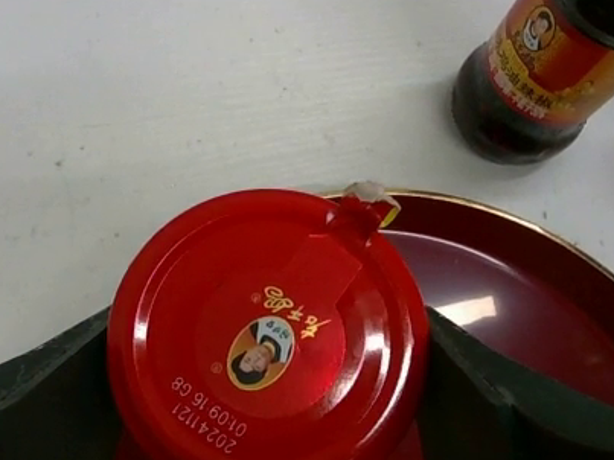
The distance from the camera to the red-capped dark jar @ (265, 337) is 0.120 m.
